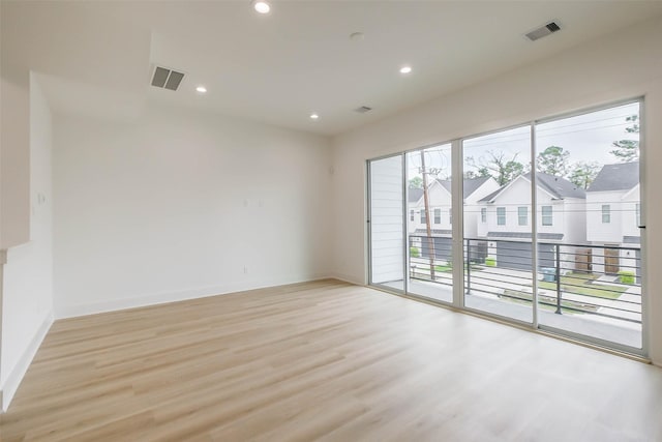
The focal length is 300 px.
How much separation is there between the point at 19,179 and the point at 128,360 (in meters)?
1.89

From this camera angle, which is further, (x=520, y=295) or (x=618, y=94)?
(x=520, y=295)

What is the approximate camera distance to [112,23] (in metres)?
2.50

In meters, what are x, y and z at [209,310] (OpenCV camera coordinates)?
(-1.68, 1.23, 4.13)

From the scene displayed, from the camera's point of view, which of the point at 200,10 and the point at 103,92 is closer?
the point at 200,10

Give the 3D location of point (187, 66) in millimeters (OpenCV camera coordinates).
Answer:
(-1622, -1745, 3379)

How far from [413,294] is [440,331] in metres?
1.46

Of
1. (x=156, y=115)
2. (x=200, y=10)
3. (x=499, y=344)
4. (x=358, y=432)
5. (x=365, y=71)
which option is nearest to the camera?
(x=358, y=432)

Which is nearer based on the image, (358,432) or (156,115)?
(358,432)

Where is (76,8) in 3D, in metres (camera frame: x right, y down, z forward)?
(-1.98, -1.65, 2.32)

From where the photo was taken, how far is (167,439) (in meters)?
1.71

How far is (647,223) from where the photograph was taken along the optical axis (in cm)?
265

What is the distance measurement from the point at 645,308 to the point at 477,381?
1.80m

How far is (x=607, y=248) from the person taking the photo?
2.94m

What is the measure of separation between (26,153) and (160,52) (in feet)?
5.11

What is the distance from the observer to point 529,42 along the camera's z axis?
2.96 m

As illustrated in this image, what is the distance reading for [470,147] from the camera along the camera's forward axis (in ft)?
13.2

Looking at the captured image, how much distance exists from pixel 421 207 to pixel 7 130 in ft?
15.8

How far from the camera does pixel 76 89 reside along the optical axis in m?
3.14

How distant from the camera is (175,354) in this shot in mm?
2797

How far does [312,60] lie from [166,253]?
136 inches

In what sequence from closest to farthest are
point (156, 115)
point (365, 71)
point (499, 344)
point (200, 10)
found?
point (200, 10) < point (499, 344) < point (365, 71) < point (156, 115)

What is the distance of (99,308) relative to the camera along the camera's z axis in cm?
405
